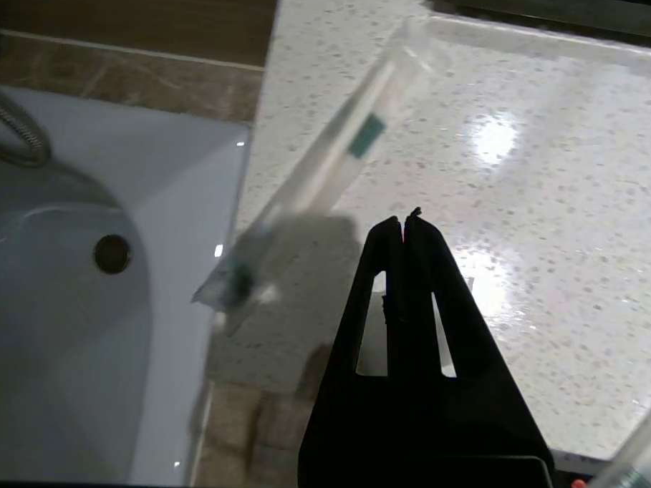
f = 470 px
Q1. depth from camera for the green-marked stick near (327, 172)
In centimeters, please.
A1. 28.7 centimeters

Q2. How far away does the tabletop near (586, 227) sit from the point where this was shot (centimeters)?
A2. 26.5 centimeters

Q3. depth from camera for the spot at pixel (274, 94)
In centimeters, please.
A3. 30.1 centimeters

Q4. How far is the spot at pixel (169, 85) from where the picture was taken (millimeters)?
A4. 594 millimeters

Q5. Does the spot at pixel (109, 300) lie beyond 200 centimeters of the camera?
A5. no

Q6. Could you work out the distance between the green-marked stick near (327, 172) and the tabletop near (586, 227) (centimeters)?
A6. 15.9 centimeters

